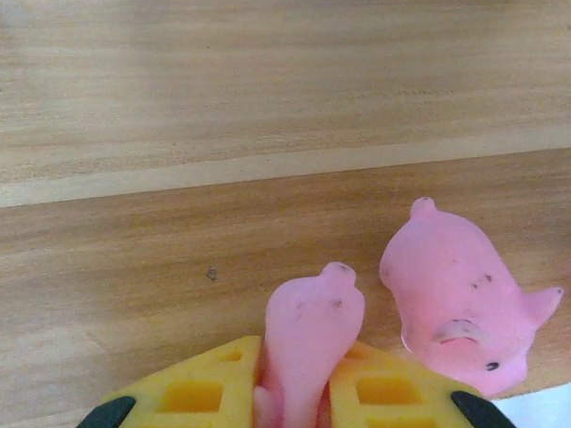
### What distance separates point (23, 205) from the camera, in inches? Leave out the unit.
4.4

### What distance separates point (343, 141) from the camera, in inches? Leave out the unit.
5.4

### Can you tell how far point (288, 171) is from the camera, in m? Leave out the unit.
0.127

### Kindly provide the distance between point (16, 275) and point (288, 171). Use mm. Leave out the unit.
86

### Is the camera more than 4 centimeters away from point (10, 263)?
Yes.

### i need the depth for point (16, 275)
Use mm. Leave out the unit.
103

